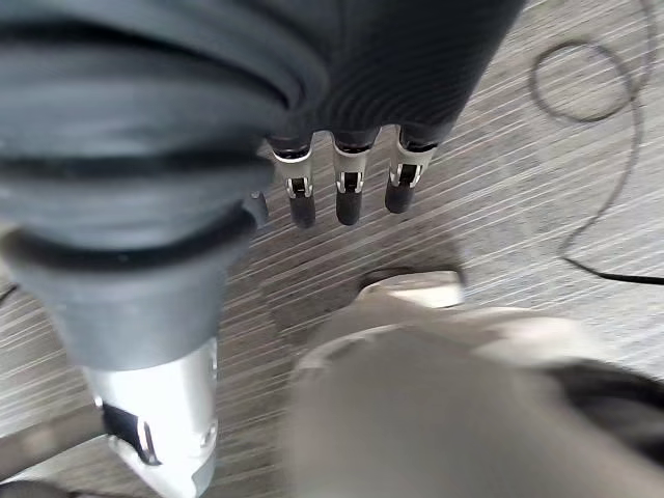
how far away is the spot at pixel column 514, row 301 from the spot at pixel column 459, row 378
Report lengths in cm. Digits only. 54.2
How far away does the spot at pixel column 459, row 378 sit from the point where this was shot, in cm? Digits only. 15.1
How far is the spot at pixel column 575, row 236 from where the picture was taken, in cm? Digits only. 56.8
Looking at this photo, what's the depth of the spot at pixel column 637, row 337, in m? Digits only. 0.578
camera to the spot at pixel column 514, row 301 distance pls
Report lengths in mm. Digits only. 604
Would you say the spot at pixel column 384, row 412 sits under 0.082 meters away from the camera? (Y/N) N
